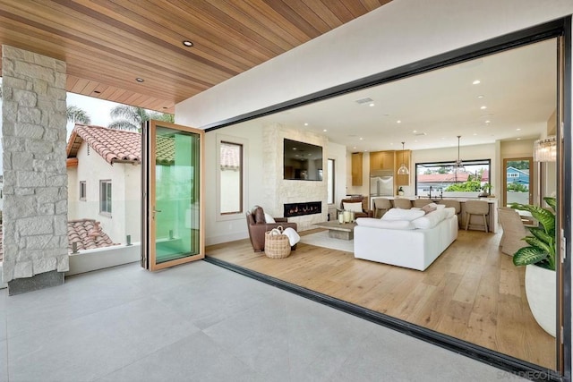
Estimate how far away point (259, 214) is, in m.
5.104
